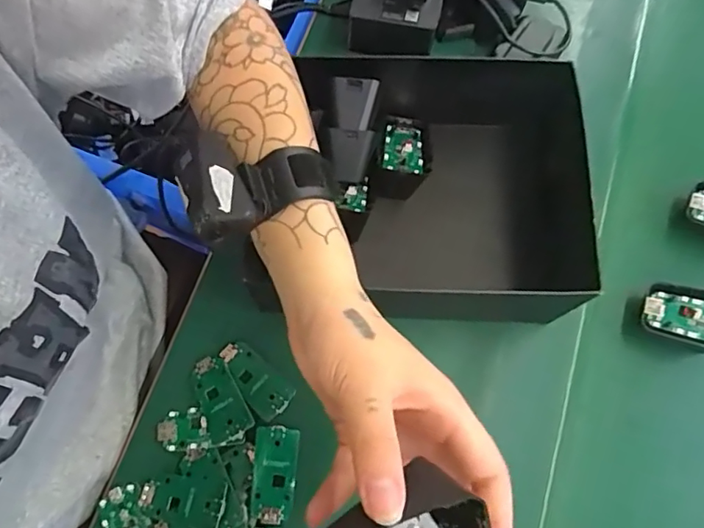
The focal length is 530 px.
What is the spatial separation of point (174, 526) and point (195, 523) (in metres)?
0.018

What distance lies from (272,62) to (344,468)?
0.776 ft

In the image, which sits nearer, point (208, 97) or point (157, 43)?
point (157, 43)

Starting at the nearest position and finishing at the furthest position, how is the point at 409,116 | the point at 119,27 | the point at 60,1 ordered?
the point at 60,1, the point at 119,27, the point at 409,116

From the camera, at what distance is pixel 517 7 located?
1.605 feet

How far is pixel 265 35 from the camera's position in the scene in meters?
0.323

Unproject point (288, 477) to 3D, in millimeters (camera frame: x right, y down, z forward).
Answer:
(-46, 153, 376)

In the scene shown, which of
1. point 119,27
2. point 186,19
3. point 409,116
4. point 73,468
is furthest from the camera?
point 409,116

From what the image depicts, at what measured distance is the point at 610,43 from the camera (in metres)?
0.514

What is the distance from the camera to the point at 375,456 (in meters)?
0.216

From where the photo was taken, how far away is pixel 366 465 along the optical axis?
215mm

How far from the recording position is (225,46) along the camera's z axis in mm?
314

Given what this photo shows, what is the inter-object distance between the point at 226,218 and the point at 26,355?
11.6 centimetres

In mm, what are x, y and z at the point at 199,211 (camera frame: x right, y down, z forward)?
(-77, -27, 264)

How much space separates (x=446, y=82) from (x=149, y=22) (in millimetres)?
233

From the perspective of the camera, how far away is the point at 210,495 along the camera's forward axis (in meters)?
0.359

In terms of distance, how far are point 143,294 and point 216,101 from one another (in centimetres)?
22.3

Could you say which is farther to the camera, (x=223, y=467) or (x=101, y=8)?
(x=223, y=467)

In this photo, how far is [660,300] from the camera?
42.9cm

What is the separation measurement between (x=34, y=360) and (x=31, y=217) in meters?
0.071

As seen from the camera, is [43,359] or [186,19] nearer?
[43,359]

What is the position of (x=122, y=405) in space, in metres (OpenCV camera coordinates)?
(-0.181, 0.112, 0.405)

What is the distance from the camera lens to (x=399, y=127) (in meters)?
0.457
